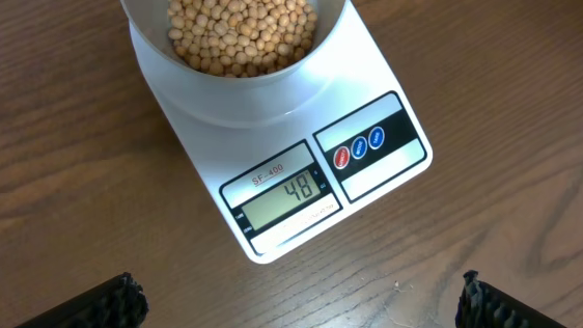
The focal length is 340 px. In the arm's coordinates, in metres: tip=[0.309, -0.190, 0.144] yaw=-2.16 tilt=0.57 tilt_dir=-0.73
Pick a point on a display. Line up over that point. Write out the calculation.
Display: at (297, 190)
Where the gripper would land: (283, 252)
Error right in the picture ≈ 0.009 m
Error up in the picture ≈ 0.042 m
Picture right, in the arm's axes = (cos(yaw), sin(yaw)) = (cos(-2.16), sin(-2.16)) = (-0.556, -0.831)
Picture up, in the arm's axes = (-sin(yaw), cos(yaw)) = (0.831, -0.556)
Move = error right × picture right + error up × picture up = 0.009 × (-0.556, -0.831) + 0.042 × (0.831, -0.556) = (0.030, -0.031) m
Goal = tip + move = (0.309, -0.190) + (0.030, -0.031) = (0.339, -0.221) m
Length of the move = √(0.030² + (-0.031)²) = 0.043 m
Already lined up (within 0.02 m)? 0.043 ≥ 0.02, so no
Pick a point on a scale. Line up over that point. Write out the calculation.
Scale: at (313, 149)
Where the gripper would land: (283, 252)
Error right in the picture ≈ 0.019 m
Error up in the picture ≈ 0.070 m
Picture right, in the arm's axes = (cos(yaw), sin(yaw)) = (cos(-2.16), sin(-2.16)) = (-0.556, -0.831)
Picture up, in the arm's axes = (-sin(yaw), cos(yaw)) = (0.831, -0.556)
Move = error right × picture right + error up × picture up = 0.019 × (-0.556, -0.831) + 0.070 × (0.831, -0.556) = (0.048, -0.055) m
Goal = tip + move = (0.309, -0.190) + (0.048, -0.055) = (0.357, -0.245) m
Length of the move = √(0.048² + (-0.055)²) = 0.073 m
Already lined up (within 0.02 m)? 0.073 ≥ 0.02, so no
